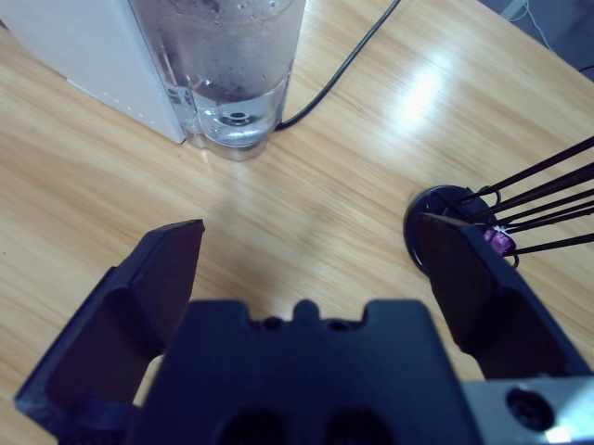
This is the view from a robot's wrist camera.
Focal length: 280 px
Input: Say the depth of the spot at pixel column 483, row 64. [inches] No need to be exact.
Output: 14
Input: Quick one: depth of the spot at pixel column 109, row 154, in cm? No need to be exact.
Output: 25
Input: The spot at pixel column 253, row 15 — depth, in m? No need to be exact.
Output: 0.13
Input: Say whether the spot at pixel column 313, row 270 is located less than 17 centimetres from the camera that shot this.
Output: No.
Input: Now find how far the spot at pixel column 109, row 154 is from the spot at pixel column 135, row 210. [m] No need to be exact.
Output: 0.06
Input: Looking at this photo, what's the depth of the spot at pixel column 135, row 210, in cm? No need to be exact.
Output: 24
